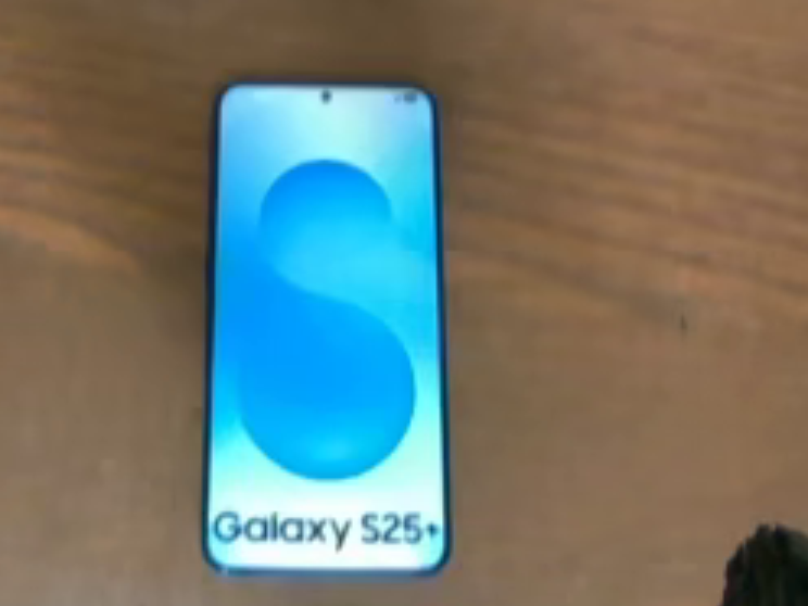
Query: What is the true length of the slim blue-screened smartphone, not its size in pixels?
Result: It comes to about 15.5 cm.
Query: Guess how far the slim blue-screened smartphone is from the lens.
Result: I'd say 32.6 cm.
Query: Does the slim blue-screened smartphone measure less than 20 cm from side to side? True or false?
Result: true
